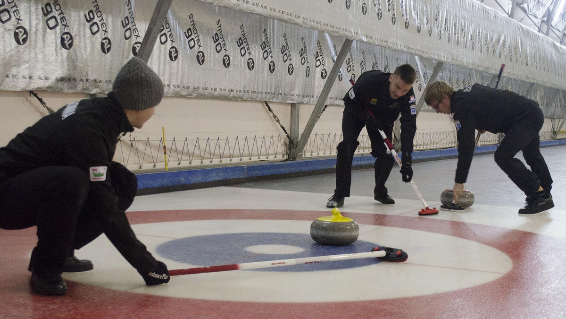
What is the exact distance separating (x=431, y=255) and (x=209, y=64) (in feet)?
15.0

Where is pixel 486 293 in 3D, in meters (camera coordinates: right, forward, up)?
(0.87, 2.37, -0.57)

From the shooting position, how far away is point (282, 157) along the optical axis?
28.8 feet

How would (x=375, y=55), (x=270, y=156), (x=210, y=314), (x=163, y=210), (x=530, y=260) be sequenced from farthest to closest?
1. (x=375, y=55)
2. (x=270, y=156)
3. (x=163, y=210)
4. (x=530, y=260)
5. (x=210, y=314)

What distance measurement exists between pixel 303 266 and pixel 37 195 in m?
1.31

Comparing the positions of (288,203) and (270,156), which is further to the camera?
(270,156)

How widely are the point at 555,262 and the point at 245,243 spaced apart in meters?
1.75

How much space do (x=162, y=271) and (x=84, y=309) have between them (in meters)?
0.40

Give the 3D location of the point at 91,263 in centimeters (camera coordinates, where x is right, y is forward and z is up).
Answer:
(-93, 269, -50)

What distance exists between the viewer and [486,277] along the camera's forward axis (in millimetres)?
2662

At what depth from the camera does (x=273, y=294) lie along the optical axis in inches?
90.2

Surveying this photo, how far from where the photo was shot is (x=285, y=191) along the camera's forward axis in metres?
6.37

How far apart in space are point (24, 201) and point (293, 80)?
6.54m

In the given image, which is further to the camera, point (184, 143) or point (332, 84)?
point (332, 84)

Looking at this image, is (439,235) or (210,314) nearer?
(210,314)

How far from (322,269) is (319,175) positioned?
591 cm

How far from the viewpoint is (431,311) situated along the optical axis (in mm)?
2107

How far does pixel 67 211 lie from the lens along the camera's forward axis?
2125 millimetres

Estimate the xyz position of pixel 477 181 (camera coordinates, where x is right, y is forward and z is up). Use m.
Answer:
(2.75, 7.84, -0.31)

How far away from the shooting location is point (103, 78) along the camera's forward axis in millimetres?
5781

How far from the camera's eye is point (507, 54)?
45.4 ft

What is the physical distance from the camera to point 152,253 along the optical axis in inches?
121

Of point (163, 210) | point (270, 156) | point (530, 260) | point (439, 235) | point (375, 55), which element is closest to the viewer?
point (530, 260)
